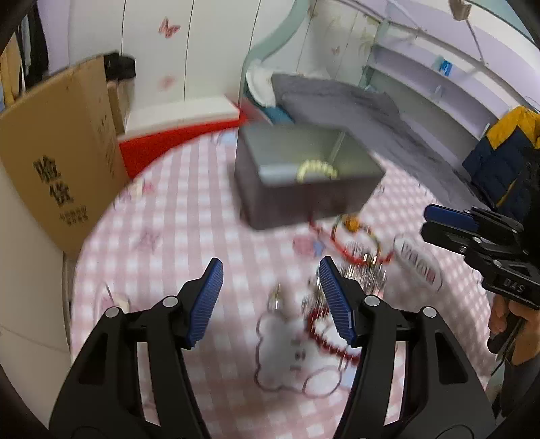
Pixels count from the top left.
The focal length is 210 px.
1. is the surface at 300,344 nearer to camera compared to the surface at 171,98
yes
2. which of the surface at 327,108 and the surface at 327,212 does the camera see from farther away
surface at 327,108
3. In this photo, does the surface at 304,128 lie less than 40 cm from the point the shot was taken from?
yes
4. Give me the range from the camera to the surface at 426,100. Report lengths in cm. No need to be exact. Digits only.
111
5. How far does the surface at 221,87 lie from the point of view of this shot, in cm? No need to be exact. Digits only.
117
6. If I drew a straight line from the surface at 327,108 to the surface at 221,87, how long would it be, in cm? No need to be exact. Digits only.
69
